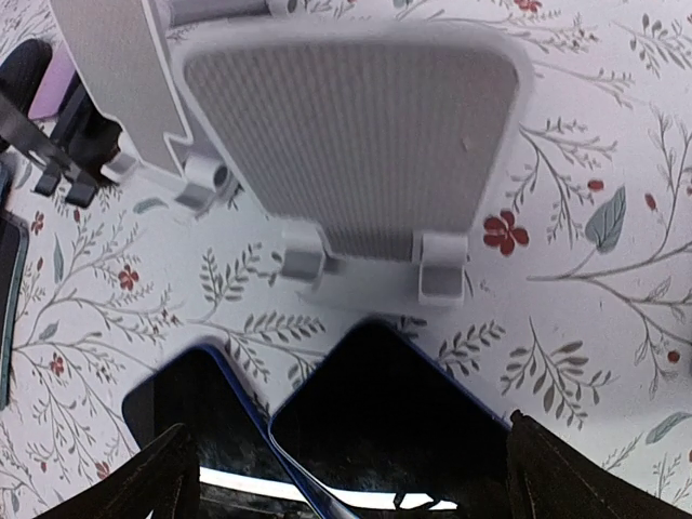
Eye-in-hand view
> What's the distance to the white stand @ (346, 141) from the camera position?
2.8 inches
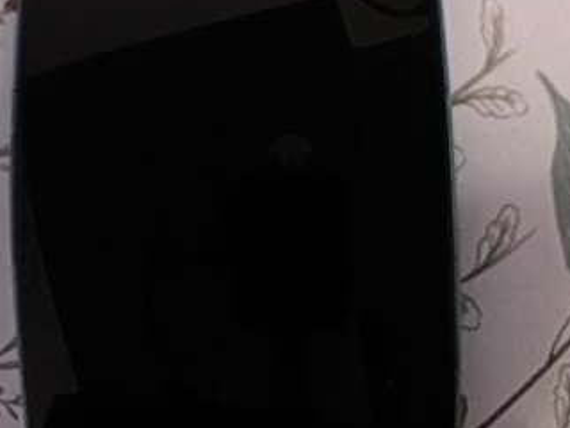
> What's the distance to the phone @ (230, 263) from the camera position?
3.6 inches
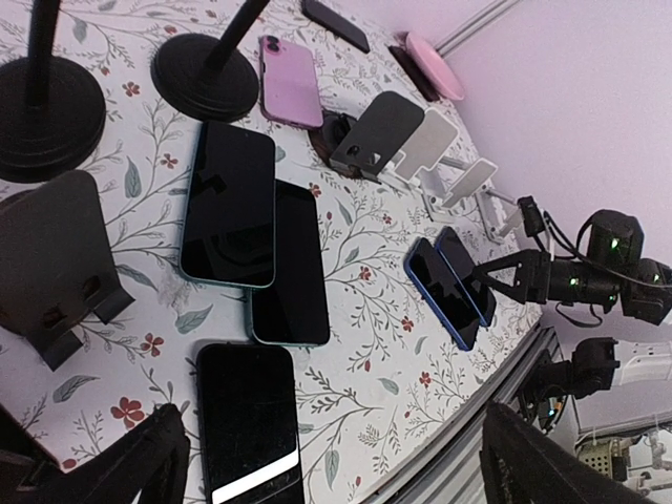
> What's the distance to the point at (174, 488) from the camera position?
3.1 inches
